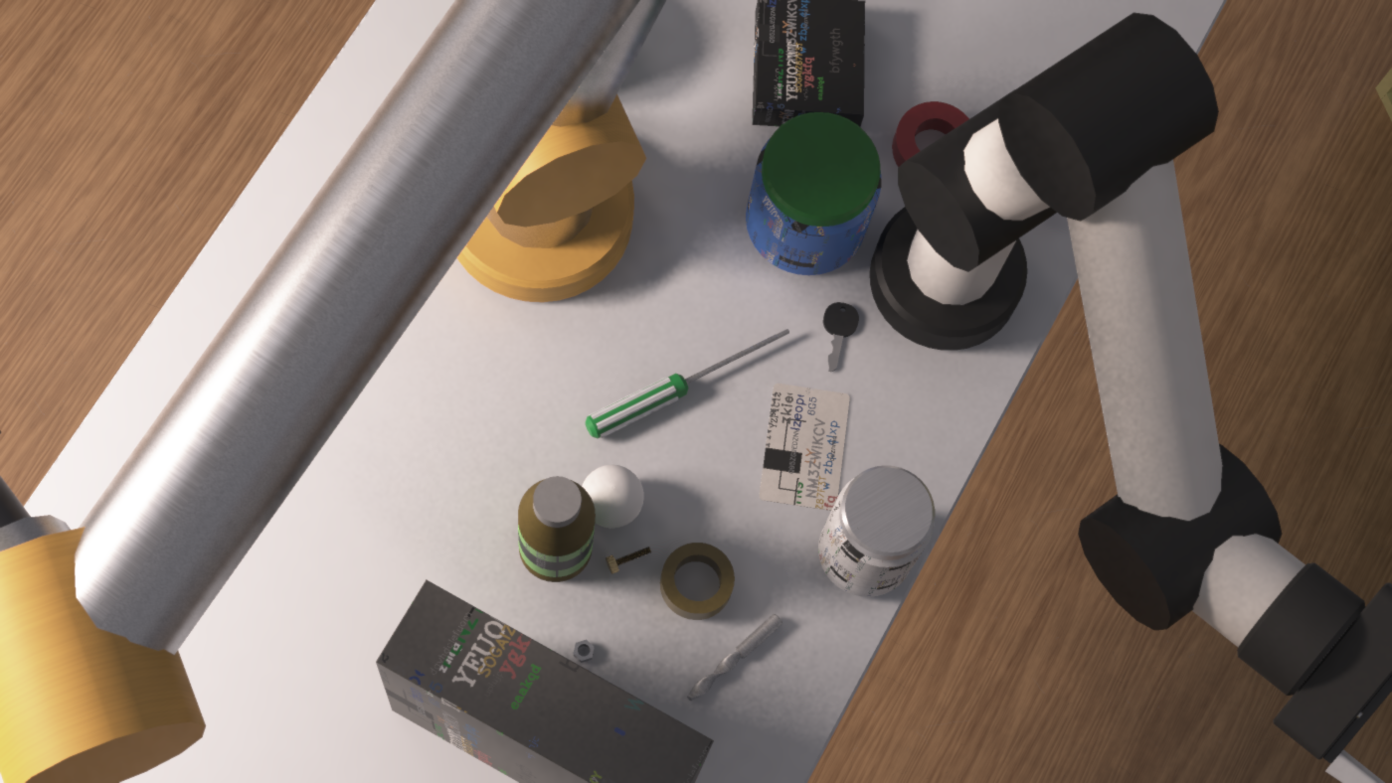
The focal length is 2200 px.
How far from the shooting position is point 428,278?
1.119 m

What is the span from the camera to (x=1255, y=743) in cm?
242.8

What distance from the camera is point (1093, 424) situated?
2.536 meters

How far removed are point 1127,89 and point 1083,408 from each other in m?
1.382

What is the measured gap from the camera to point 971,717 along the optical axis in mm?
2416

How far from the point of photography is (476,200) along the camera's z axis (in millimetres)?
1116

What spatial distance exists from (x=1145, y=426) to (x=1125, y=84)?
207 mm

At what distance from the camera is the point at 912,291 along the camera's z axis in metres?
1.528

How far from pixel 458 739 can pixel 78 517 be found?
305mm

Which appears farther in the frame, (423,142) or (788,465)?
(788,465)

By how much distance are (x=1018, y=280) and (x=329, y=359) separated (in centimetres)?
60.1

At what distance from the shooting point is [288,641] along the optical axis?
4.773 ft

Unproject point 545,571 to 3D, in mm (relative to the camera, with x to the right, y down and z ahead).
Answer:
(-100, 120, 1456)

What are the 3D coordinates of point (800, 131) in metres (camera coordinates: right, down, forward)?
(0.071, -0.177, 1.491)

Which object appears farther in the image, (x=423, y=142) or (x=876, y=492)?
(x=876, y=492)

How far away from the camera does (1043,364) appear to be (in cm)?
255.5

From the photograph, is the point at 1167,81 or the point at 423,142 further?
the point at 1167,81
